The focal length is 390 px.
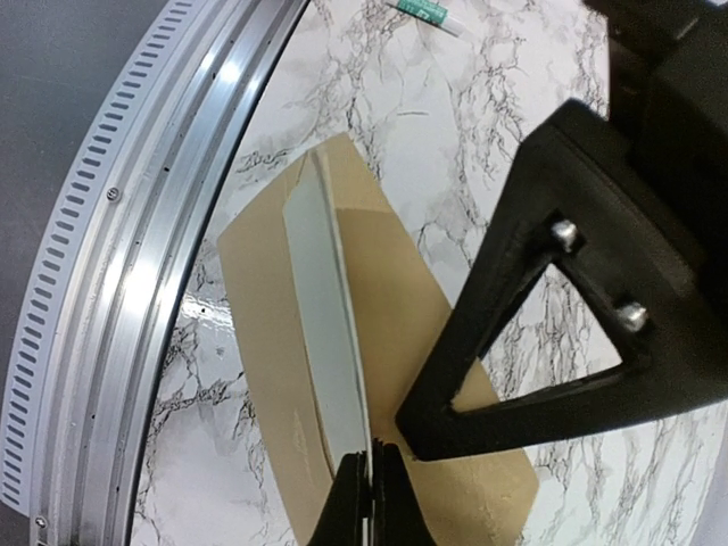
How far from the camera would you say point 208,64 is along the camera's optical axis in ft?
0.930

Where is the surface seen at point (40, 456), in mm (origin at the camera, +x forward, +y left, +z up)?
(213, 244, -144)

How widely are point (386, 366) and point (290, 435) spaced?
69 millimetres

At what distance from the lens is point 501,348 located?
297 mm

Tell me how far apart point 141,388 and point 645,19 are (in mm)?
304

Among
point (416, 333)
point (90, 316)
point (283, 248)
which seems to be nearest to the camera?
point (416, 333)

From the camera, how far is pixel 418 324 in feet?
0.338

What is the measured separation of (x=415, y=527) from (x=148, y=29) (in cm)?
39.7

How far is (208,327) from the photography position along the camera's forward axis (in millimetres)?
255

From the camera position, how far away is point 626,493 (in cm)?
30.8

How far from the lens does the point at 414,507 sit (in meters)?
0.068

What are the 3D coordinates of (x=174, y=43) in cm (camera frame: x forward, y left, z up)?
(28.0, 15.7, 19.9)

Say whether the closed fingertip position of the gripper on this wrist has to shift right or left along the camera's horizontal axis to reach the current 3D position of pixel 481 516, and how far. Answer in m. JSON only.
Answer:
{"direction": "right", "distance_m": 0.032}

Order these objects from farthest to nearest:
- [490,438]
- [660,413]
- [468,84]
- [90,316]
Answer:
1. [468,84]
2. [90,316]
3. [490,438]
4. [660,413]

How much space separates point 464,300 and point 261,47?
0.307 meters

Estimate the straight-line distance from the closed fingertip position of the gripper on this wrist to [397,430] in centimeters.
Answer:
1.5

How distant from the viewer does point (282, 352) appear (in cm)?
14.7

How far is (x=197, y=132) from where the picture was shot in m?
0.274

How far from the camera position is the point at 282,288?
0.472 feet

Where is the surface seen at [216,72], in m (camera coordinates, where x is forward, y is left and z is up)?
(0.284, 0.114, 0.165)

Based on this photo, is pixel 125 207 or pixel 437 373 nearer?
pixel 437 373

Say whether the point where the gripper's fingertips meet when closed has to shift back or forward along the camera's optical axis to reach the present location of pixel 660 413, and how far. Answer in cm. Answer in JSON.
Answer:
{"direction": "back", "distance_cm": 3.8}

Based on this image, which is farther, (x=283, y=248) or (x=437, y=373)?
(x=283, y=248)

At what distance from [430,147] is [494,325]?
0.815 ft

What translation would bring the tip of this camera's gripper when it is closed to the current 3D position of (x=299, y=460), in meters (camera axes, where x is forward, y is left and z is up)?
(0.049, 0.023, -0.023)

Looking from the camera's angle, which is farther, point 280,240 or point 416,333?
point 280,240
